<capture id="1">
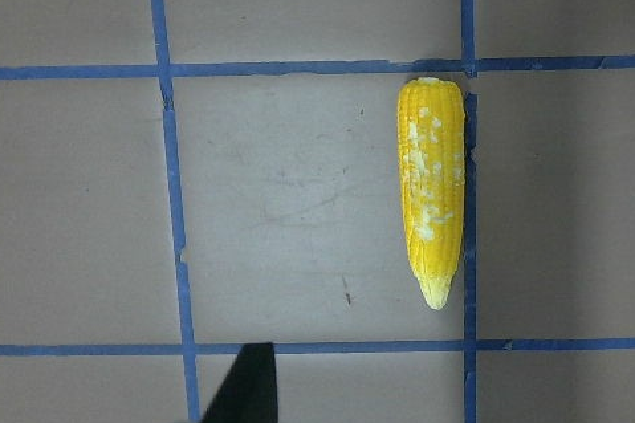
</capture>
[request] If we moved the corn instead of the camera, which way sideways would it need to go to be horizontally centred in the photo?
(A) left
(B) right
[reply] A
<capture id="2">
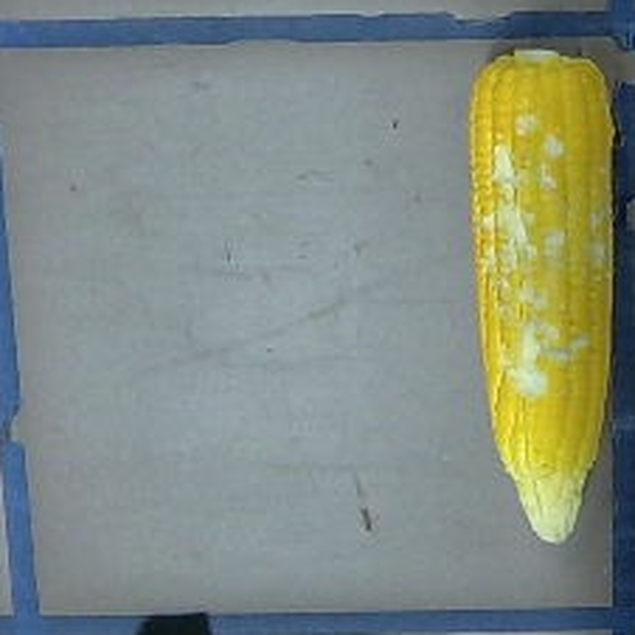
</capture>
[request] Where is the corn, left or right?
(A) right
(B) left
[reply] A
